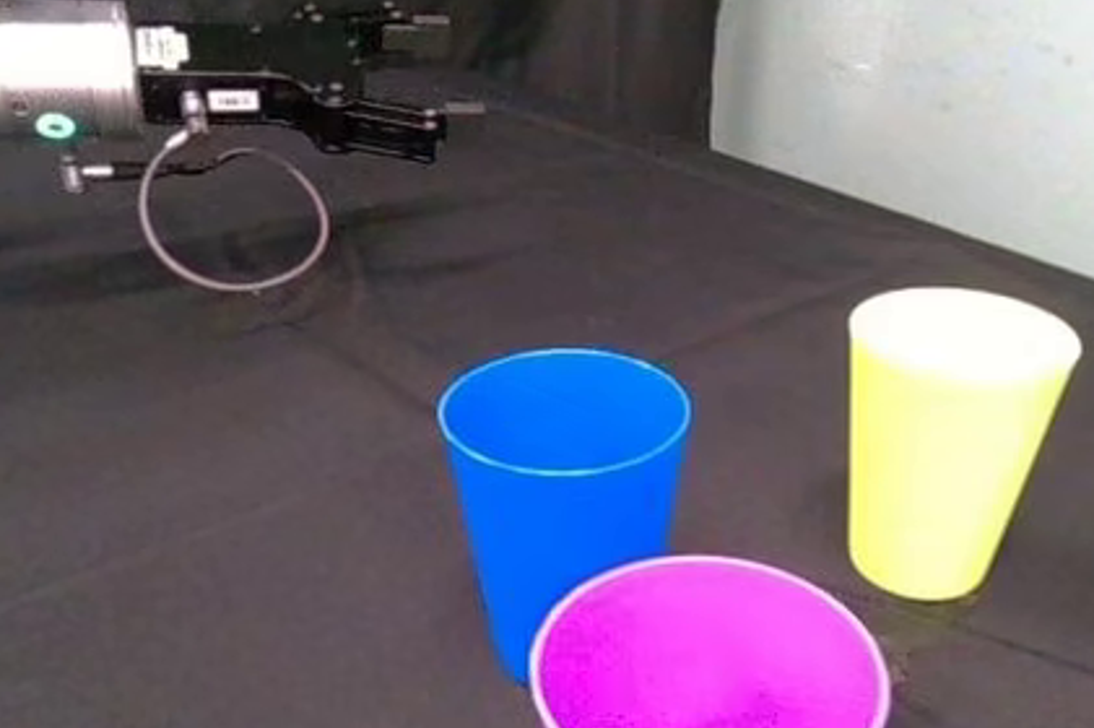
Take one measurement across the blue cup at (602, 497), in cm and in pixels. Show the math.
Actual span ≈ 5.6 cm
Edge pixels: (466, 530), (678, 479)
Span in pixels = √((678 - 466)² + (530 - 479)²) = 218 px
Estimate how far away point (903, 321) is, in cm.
30.7
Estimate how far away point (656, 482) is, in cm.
24.8
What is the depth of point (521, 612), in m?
0.272
